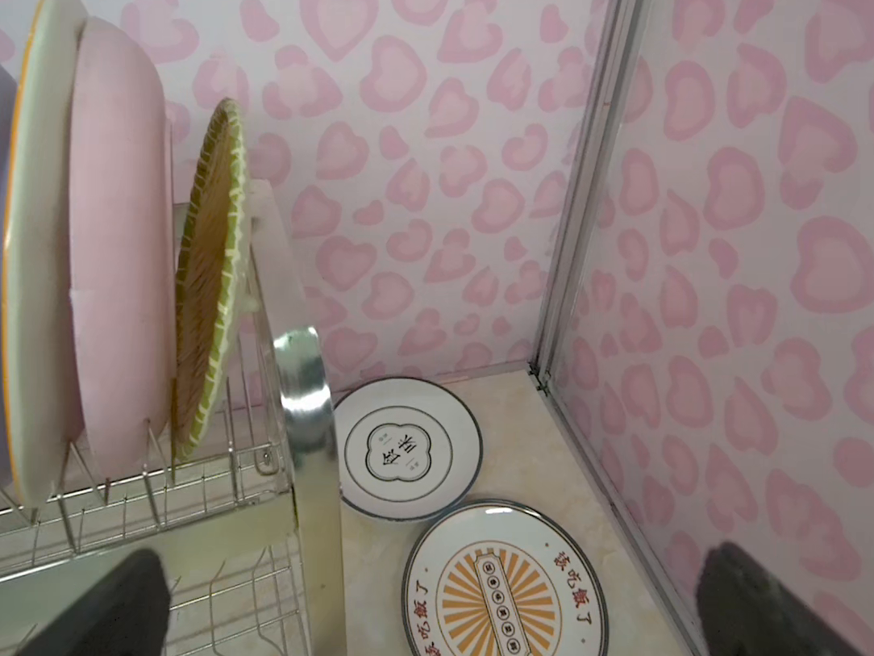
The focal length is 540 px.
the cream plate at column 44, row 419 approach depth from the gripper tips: 8 centimetres
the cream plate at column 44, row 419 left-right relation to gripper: left
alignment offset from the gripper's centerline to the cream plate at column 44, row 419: 13 centimetres left, 4 centimetres down
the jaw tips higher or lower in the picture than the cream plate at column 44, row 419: lower
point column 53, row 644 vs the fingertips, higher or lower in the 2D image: lower
